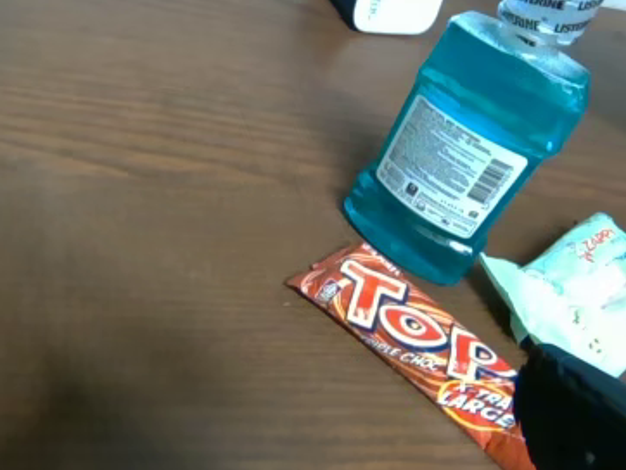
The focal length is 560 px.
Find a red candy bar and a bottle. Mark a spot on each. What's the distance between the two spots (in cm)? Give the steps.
Red candy bar: at (351, 285), depth ≈ 27.2 cm
Bottle: at (498, 99), depth ≈ 23.8 cm
Gap across the image ≈ 10.3 cm
Depth gap = 27.2 - 23.8 = 3.4 cm
Distance = sqrt(gap across the image^2 + depth gap^2) = sqrt(10.3^2 + 3.4^2) = 10.8 cm
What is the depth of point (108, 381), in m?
0.230
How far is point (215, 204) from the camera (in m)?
0.313
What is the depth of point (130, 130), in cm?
34.2
